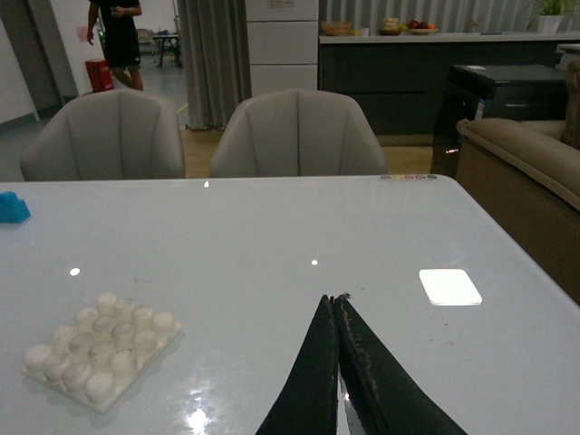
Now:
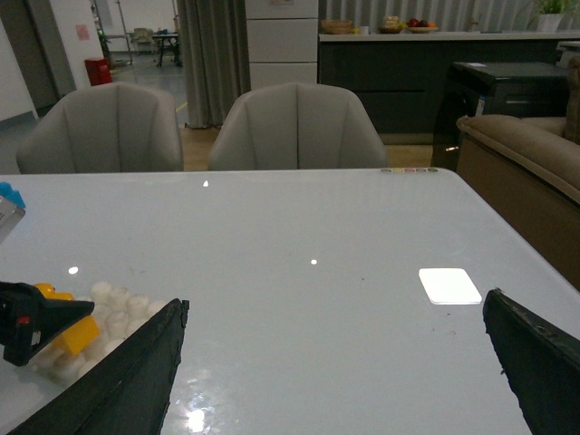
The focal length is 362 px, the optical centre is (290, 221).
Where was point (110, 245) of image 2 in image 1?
[114, 254]
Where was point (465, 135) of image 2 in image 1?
[465, 139]
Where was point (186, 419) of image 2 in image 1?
[190, 429]
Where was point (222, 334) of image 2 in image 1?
[225, 345]
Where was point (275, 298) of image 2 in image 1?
[277, 308]
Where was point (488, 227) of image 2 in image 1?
[485, 235]
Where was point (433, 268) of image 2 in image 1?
[432, 278]
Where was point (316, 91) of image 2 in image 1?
[317, 98]
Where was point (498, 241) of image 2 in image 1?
[496, 250]
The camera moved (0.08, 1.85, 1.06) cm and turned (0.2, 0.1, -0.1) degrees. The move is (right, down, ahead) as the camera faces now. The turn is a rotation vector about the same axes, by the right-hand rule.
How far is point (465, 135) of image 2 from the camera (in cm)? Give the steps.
Match in image 1: (465, 139)
Lens distortion: small
Without the rotation = (465, 139) rotated by (-0.2, -0.1, 0.1) degrees = (464, 141)
Shift in y = 141 − 135 = 6 px, too small to triangulate
Depth ≈ 145.9 cm
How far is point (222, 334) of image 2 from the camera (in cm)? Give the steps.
Match in image 1: (225, 345)
Lens distortion: small
Without the rotation = (225, 345) rotated by (-0.2, -0.1, 0.1) degrees = (224, 346)
Shift in y = 346 − 334 = 12 px
Pixels from centre = 346 − 221 = 125 px
Depth = (focal length × move down − pixels from centre × move ahead) ÷ shift = (362 × 1.85 − 125 × 1.06) ÷ 12 = (669.7 − 132.5) ÷ 12 = 537.2 ÷ 12 = 44.8 cm
